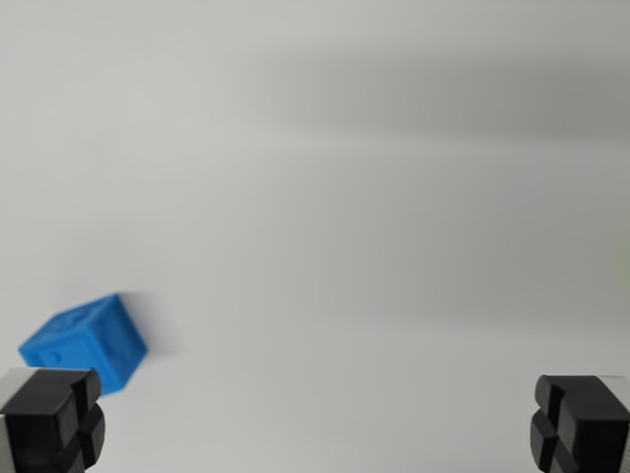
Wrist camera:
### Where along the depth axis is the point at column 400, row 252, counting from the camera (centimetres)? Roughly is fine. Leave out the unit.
39

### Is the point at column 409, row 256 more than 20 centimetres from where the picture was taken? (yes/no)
Yes

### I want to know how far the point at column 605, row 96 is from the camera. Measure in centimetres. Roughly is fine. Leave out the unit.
35

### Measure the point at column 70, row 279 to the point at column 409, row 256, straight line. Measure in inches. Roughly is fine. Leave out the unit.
10

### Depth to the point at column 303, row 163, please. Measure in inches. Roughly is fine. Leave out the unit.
15

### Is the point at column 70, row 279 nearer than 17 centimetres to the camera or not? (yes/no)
No

